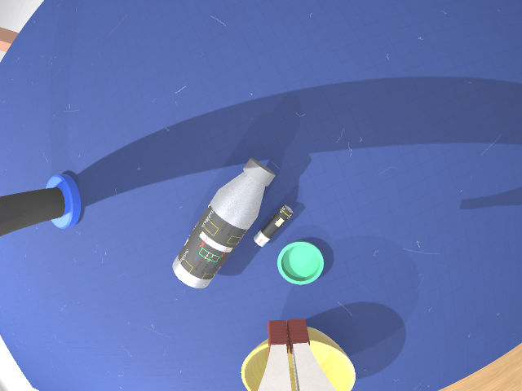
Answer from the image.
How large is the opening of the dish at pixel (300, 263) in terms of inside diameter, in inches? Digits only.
1.7

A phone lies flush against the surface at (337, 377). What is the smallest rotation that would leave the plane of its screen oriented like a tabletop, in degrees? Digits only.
66

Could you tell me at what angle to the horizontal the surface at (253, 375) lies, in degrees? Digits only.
71

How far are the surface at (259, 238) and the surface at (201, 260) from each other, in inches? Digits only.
2.6

